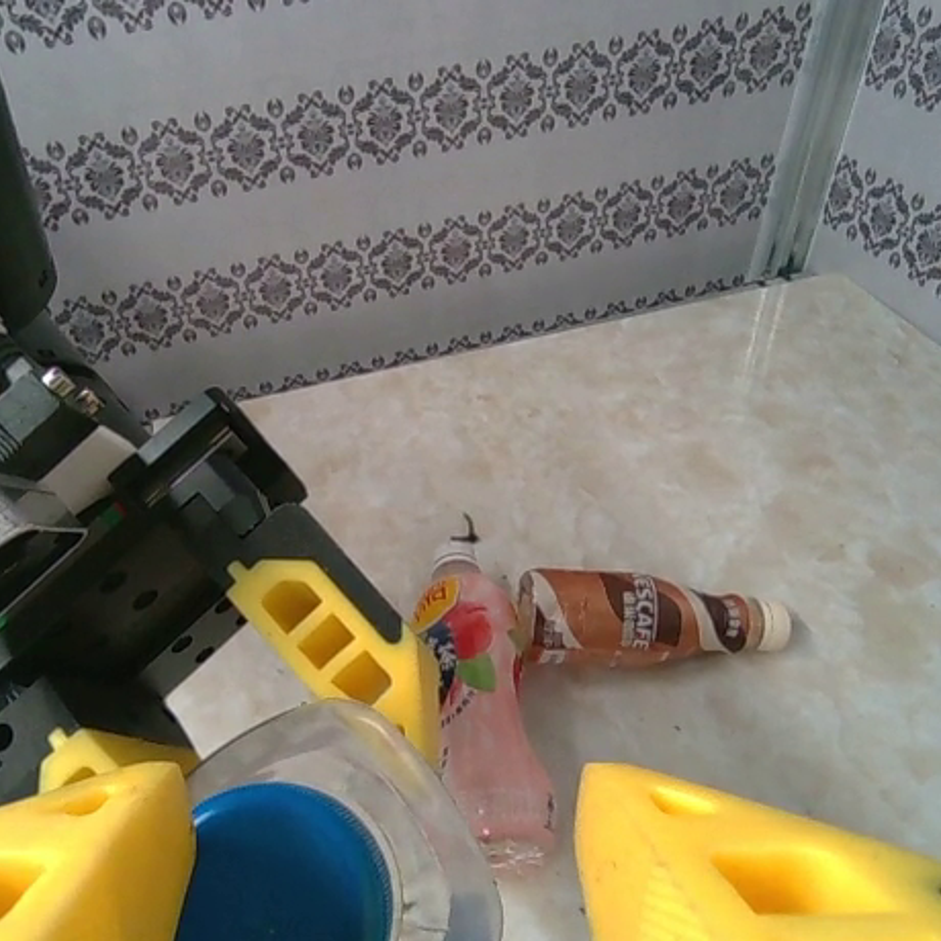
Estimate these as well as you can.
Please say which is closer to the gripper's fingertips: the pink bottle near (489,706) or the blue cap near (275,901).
blue cap

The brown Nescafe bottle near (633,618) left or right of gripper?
right

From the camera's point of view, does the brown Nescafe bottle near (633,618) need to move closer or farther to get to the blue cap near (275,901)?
closer

